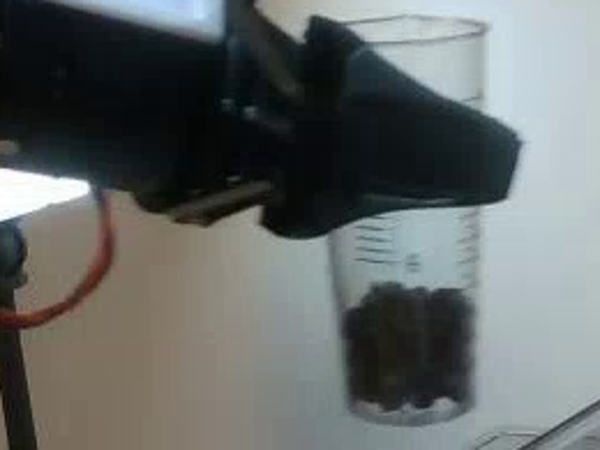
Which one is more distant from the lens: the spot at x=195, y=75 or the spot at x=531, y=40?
Of the pair the spot at x=195, y=75 and the spot at x=531, y=40, the one farther out is the spot at x=531, y=40.
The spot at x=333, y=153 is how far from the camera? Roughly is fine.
From where the picture was taken, the spot at x=333, y=153 is about 35 cm away.
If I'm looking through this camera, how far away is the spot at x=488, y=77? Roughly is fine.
From the lens, the spot at x=488, y=77 is about 133 cm away.
